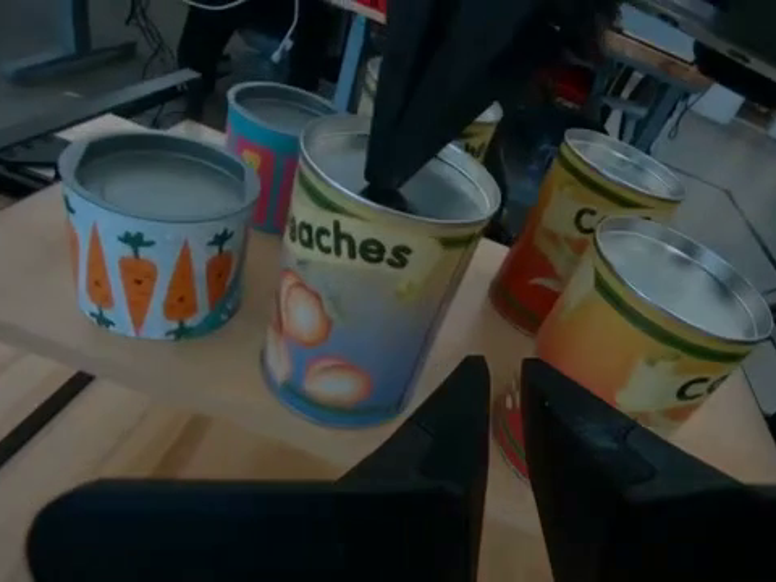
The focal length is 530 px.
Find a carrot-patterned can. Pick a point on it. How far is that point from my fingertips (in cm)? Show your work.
Where the fingertips would meet: pixel (512, 386), depth ≈ 11.0 cm
Carrot-patterned can: pixel (159, 230), depth ≈ 17.1 cm
Forward = object depth - fingertip depth = 17.1 - 11.0 = 6.1 cm
Right of the fingertips ≈ -11.0 cm
Down from the fingertips ≈ -4.0 cm
Distance = √(forward² + right² + down²) = √(6.1² + (-11.0)² + (-4.0)²) = 13.2 cm
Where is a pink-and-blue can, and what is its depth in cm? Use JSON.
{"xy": [275, 126], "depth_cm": 25.9}
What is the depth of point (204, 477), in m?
0.320
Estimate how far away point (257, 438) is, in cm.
35.2
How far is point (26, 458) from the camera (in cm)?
29.3
